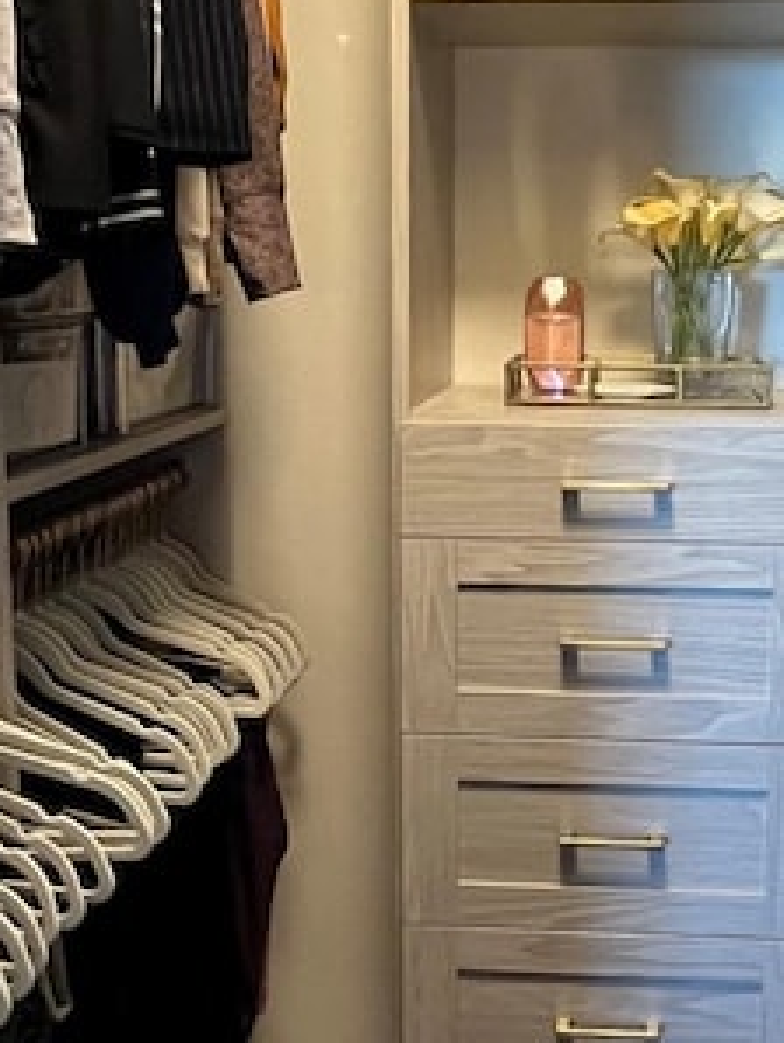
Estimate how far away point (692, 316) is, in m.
1.880
